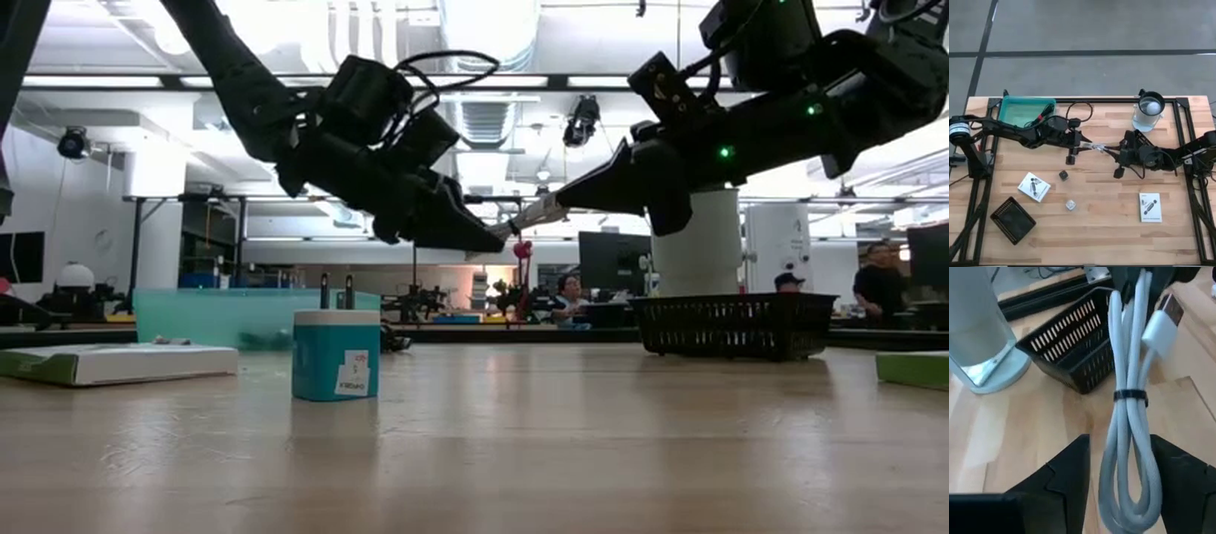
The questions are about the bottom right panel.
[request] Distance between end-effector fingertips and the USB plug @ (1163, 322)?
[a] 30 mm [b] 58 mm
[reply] [b]
